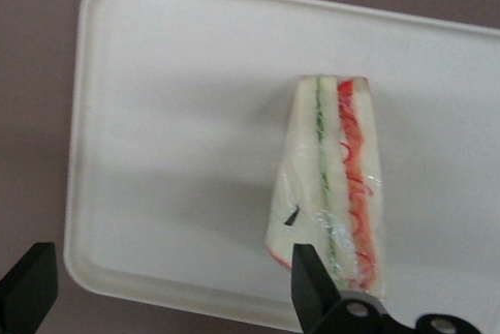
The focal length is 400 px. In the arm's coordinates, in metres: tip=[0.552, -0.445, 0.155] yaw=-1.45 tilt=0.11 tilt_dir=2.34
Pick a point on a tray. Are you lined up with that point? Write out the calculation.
Tray: at (174, 135)
Where the gripper would land: (207, 142)
Gap right in the image ≈ -0.027 m
Gap up in the image ≈ 0.005 m
Image right, in the arm's axes = (cos(yaw), sin(yaw)) = (cos(-1.45), sin(-1.45)) = (0.121, -0.993)
Image up, in the arm's axes = (-sin(yaw), cos(yaw)) = (0.993, 0.121)
Move = gap right × image right + gap up × image up = -0.027 × (0.121, -0.993) + 0.005 × (0.993, 0.121) = (0.002, 0.027) m
New position = tip + move = (0.552, -0.445) + (0.002, 0.027) = (0.554, -0.418) m
Length of the move = √(0.002² + 0.027²) = 0.027 m
Lined up (within 0.02 m)? 0.027 ≥ 0.02, so no
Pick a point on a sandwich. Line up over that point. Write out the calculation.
Sandwich: at (334, 188)
Where the gripper would land: (207, 142)
Gap right in the image ≈ 0.080 m
Gap up in the image ≈ -0.006 m
Image right, in the arm's axes = (cos(yaw), sin(yaw)) = (cos(-1.45), sin(-1.45)) = (0.121, -0.993)
Image up, in the arm's axes = (-sin(yaw), cos(yaw)) = (0.993, 0.121)
Move = gap right × image right + gap up × image up = 0.080 × (0.121, -0.993) + (-0.006) × (0.993, 0.121) = (0.004, -0.080) m
New position = tip + move = (0.552, -0.445) + (0.004, -0.080) = (0.556, -0.525) m
Length of the move = √(0.004² + (-0.080)²) = 0.080 m
Lined up before the move (within 0.02 m)? 0.080 ≥ 0.02, so no
